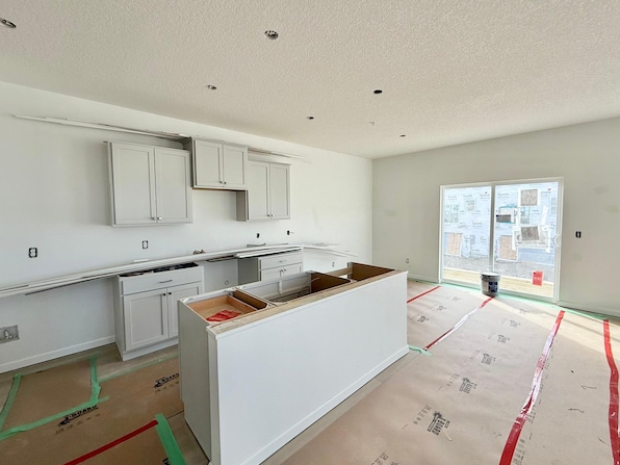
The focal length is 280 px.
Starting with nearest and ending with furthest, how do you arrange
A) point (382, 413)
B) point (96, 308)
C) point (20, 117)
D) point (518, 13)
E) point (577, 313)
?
point (518, 13) < point (382, 413) < point (20, 117) < point (96, 308) < point (577, 313)

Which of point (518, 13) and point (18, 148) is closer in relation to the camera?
point (518, 13)

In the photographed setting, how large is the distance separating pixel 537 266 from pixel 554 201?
1.11m

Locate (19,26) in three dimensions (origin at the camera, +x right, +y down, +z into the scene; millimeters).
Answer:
(-1895, -1344, 1750)

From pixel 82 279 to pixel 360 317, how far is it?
108 inches

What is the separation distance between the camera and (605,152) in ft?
13.0

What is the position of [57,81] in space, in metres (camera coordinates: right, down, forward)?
(-2.37, -1.42, 2.54)

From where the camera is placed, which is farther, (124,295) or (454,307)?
(454,307)

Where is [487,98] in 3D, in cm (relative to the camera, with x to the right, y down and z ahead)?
(195, -148, 305)

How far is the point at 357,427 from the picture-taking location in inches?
81.7

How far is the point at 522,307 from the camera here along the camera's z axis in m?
4.42

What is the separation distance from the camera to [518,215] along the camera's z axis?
4.84 m

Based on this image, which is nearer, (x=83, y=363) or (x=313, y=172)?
(x=83, y=363)

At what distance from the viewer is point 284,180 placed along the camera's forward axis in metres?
4.55

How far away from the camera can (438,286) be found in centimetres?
556

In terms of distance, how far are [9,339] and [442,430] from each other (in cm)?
399

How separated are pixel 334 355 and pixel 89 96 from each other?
140 inches

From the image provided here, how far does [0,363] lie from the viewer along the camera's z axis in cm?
270

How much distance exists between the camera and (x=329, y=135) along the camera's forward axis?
4.50 metres

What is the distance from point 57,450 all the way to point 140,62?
9.45 ft

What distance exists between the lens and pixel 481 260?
5364 mm

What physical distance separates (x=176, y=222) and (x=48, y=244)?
123 centimetres

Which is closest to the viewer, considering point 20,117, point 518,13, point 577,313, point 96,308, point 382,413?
point 518,13
